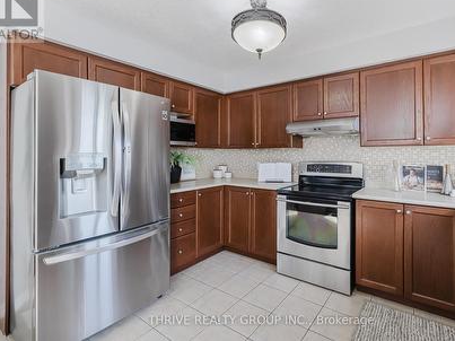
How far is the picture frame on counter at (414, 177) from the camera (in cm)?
248.4
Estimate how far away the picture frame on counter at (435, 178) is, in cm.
238.1
